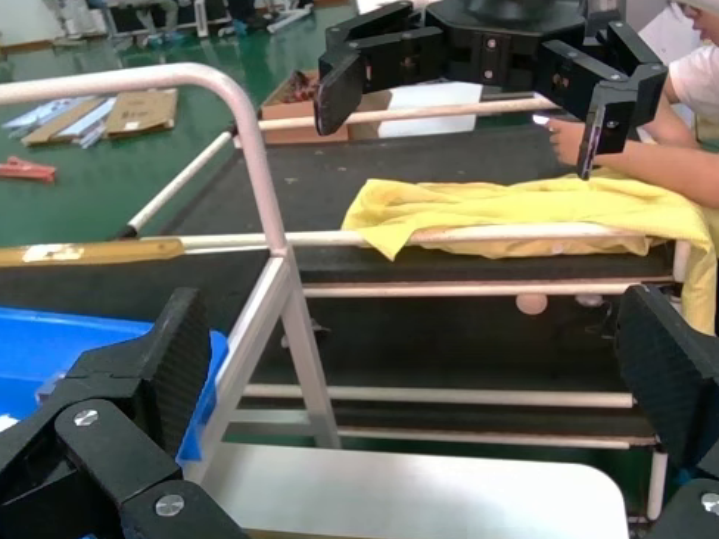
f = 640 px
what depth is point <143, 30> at 6.53 m.
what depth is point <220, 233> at 1.44 m.
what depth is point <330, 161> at 1.65 m.
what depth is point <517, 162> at 1.39 m.
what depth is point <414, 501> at 0.72 m.
